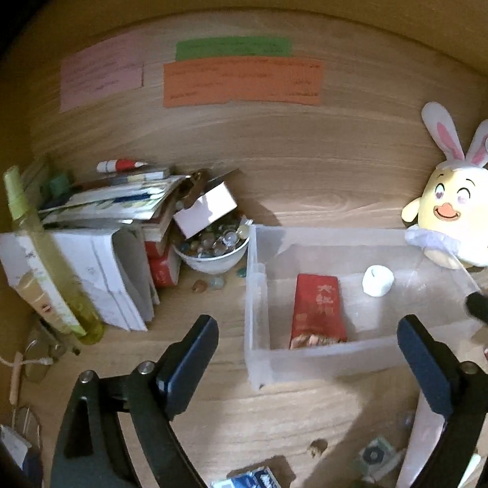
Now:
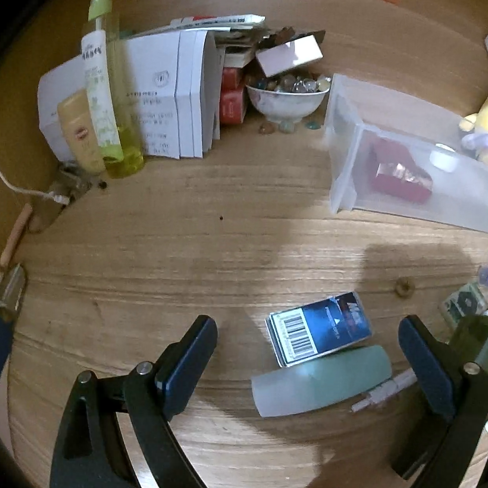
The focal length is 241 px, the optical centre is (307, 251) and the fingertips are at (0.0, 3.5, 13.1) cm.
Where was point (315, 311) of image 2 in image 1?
[239, 481]
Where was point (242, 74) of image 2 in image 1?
[166, 237]
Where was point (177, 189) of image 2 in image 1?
[134, 368]
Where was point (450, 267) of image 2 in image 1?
[365, 419]
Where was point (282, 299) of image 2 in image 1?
[222, 465]
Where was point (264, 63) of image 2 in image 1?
[182, 224]
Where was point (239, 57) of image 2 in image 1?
[155, 231]
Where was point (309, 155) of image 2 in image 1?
[236, 319]
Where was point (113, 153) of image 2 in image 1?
[76, 330]
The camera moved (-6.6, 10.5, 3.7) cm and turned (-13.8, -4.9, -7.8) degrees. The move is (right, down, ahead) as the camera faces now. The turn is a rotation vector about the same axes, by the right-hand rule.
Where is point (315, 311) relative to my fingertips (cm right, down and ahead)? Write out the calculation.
In image 1: (239, 481)
Lens distortion: too large to triangulate
Depth by eye ≈ 11.9 cm
Right of the camera = (x - centre x) · depth / focal length = (315 - 307) · 11.9 / 241 = 0.4 cm
Down from the camera = (y - centre y) · depth / focal length = (311 - 251) · 11.9 / 241 = 3.0 cm
From the fingertips = (right, down, depth) - fingertips = (0.4, 3.0, 11.9) - (0.0, 3.5, 13.1) = (0.4, -0.5, -1.2) cm
Between the fingers? yes
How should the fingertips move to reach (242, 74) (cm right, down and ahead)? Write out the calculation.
In image 1: (166, 237)
Lens distortion: too large to triangulate
Depth by eye ≈ 21.2 cm
Right of the camera ≈ -7.5 cm
Down from the camera ≈ -20.2 cm
From the fingertips = (right, down, depth) - fingertips = (-7.5, -20.2, 21.2) - (0.0, 3.5, 13.1) = (-7.5, -23.7, 8.1) cm
Between the fingers? no
